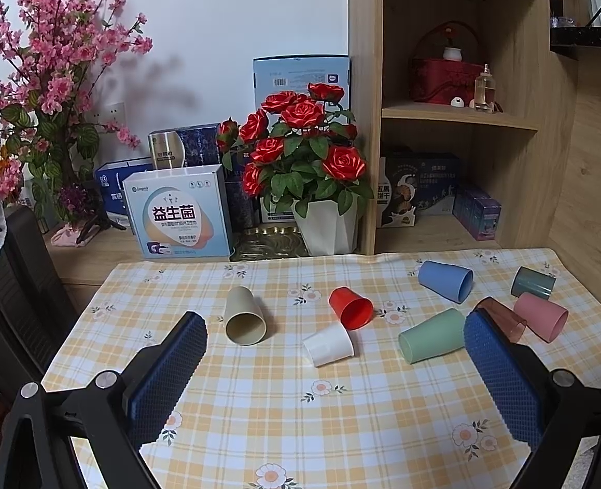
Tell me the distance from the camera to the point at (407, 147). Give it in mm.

~922 mm

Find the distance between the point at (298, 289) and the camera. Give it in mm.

~675 mm

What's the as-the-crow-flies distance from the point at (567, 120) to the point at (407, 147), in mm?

~503 mm

